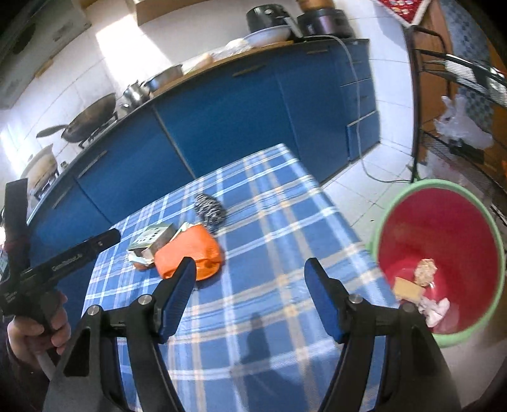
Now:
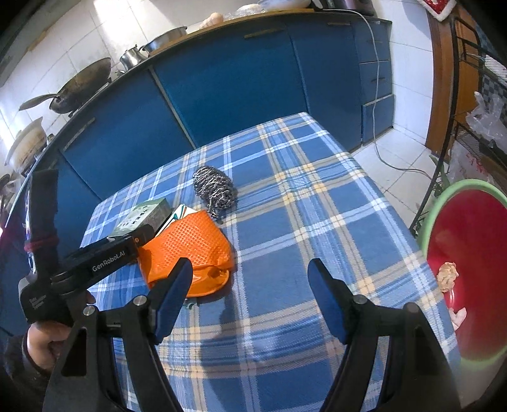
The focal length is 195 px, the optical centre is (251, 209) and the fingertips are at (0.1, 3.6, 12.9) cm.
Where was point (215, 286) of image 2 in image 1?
[209, 273]
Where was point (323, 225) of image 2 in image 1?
[285, 230]
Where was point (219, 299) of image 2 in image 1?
[212, 284]
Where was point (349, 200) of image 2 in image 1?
[305, 211]
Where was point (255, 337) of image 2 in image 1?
[236, 307]
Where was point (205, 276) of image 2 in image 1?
[202, 266]
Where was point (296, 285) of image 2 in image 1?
[266, 270]
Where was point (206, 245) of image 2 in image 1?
[203, 246]
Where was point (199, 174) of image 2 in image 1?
[198, 199]
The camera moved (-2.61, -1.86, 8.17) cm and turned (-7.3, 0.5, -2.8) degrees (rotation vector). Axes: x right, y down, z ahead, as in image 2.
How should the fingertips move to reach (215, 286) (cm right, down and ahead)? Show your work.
In image 1: (209, 273)
Lens distortion: small
With the camera's turn undone = (209, 273) rotated by (7.3, -0.5, 2.8) degrees = (206, 244)
Disparity in y = 244 − 286 = -42 px
Pixels from centre = 244 − 209 = 35 px
Depth = (focal length × move down − pixels from centre × move ahead) ÷ disparity = (195 × (-1.86) − 35 × 8.17) ÷ (-42) = (-362.7 − 285.95) ÷ (-42) = -648.65 ÷ (-42) = 15.4 cm
Right of the camera ≈ -3.0 cm
Down from the camera ≈ 6.6 cm
Offset = (right, down, depth) − fingertips = (-3.0, 6.6, 15.4) − (0.1, 3.6, 12.9) = (-3.1, 3.0, 2.5) cm
Would closing now pinch that exact spot? no
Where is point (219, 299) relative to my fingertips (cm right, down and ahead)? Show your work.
In image 1: (212, 284)
Lens distortion: small
With the camera's turn undone = (212, 284) rotated by (7.3, -0.5, 2.8) degrees = (209, 255)
Disparity in y = 255 − 299 = -44 px
Pixels from centre = 255 − 209 = 46 px
Depth = (focal length × move down − pixels from centre × move ahead) ÷ disparity = (195 × (-1.86) − 46 × 8.17) ÷ (-44) = (-362.7 − 375.82) ÷ (-44) = -738.52 ÷ (-44) = 16.8 cm
Right of the camera ≈ -3.0 cm
Down from the camera ≈ 8.5 cm
Offset = (right, down, depth) − fingertips = (-3.0, 8.5, 16.8) − (0.1, 3.6, 12.9) = (-3.1, 4.9, 3.9) cm
Would closing now pinch that exact spot? no
